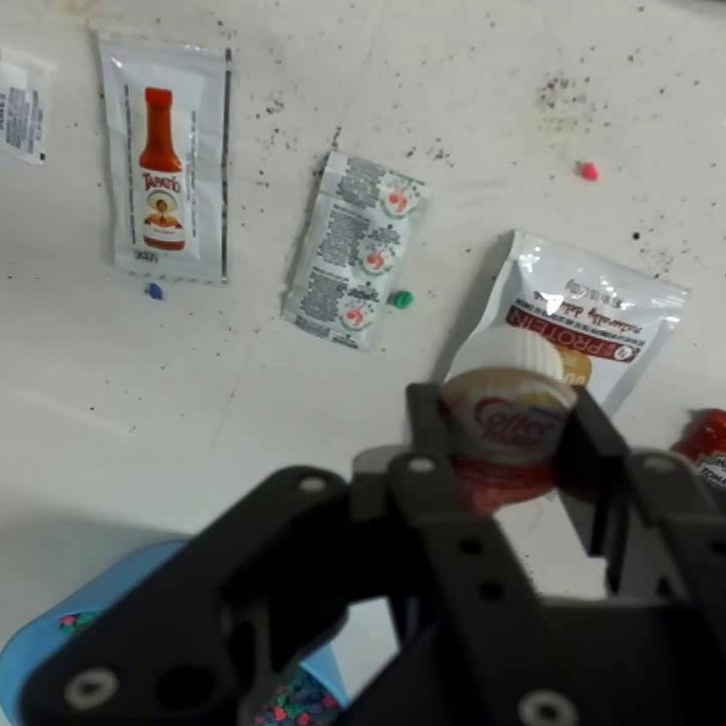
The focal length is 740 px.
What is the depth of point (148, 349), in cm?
31.8
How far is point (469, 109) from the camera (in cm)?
24.7
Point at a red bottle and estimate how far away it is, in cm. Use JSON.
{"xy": [158, 159], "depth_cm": 26.3}
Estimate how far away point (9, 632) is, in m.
0.445
